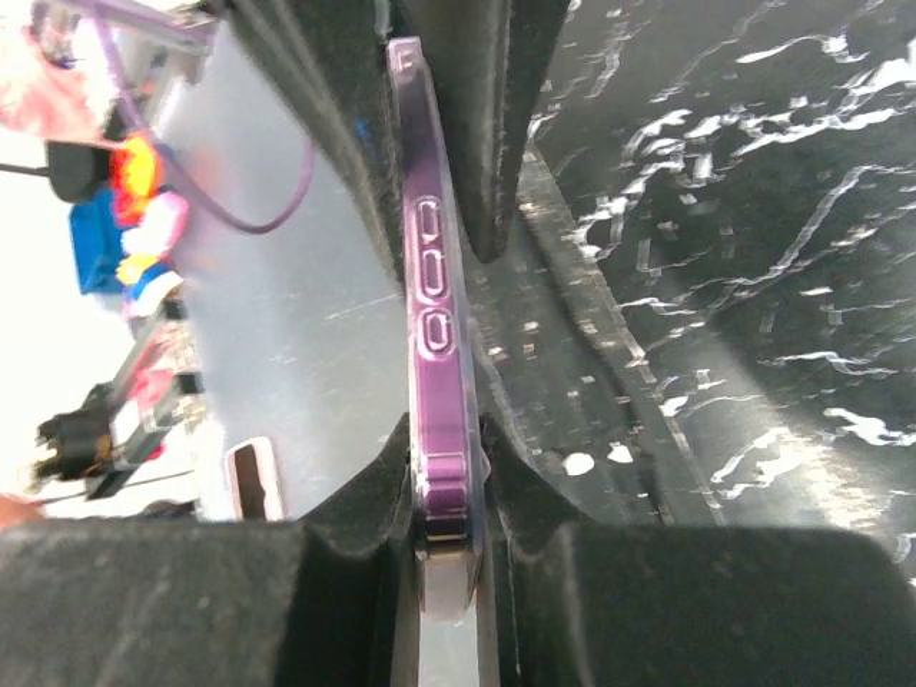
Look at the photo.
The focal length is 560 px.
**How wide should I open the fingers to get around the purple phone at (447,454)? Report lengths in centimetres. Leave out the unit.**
1.1

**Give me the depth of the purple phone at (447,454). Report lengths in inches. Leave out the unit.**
3.4

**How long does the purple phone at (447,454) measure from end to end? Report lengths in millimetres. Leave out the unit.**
121

